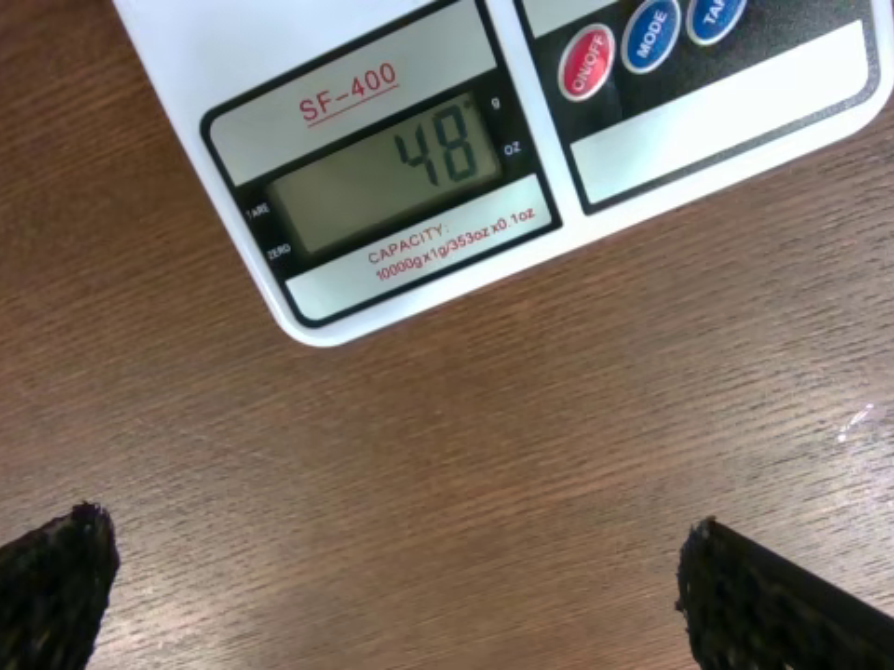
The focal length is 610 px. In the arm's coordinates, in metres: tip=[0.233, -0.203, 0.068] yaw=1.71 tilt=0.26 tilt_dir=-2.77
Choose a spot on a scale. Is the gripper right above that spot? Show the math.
Scale: at (427, 140)
Going straight down, the gripper lands at: (422, 401)
Offset right in the image ≈ 0.001 m
Offset up in the image ≈ 0.069 m
Image right, in the arm's axes = (cos(yaw), sin(yaw)) = (cos(1.71), sin(1.71)) = (-0.139, 0.990)
Image up, in the arm's axes = (-sin(yaw), cos(yaw)) = (-0.990, -0.139)
Move = offset right × image right + offset up × image up = 0.001 × (-0.139, 0.990) + 0.069 × (-0.990, -0.139) = (-0.068, -0.009) m
Target = tip + move = (0.233, -0.203) + (-0.068, -0.009) = (0.165, -0.212) m
Distance to move = √((-0.068)² + (-0.009)²) = 0.069 m
Lined up (within 0.02 m)? 0.069 ≥ 0.02, so no
